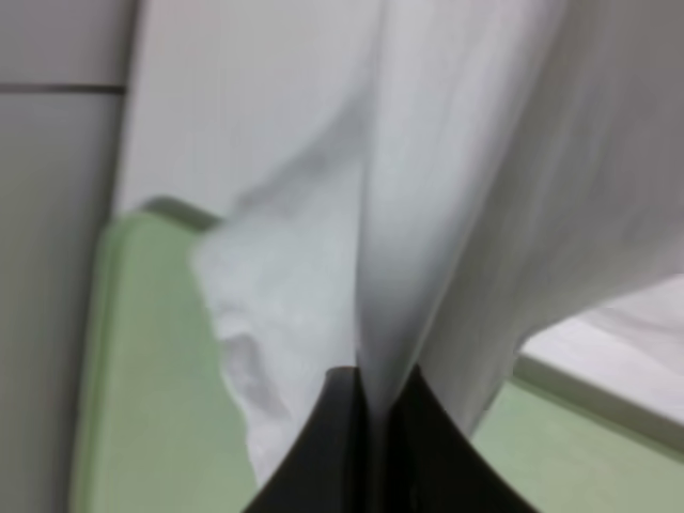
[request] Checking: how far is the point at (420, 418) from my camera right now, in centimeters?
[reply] Close to 9cm.
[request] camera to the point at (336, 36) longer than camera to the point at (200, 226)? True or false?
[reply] false
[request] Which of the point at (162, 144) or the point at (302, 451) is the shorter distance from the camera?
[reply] Closer: the point at (302, 451)
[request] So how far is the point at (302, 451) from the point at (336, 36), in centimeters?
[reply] Just about 24cm.
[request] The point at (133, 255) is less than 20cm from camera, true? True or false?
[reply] false
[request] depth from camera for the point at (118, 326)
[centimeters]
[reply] Close to 42cm.
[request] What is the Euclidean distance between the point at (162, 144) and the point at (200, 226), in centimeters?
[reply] Looks like 5cm.
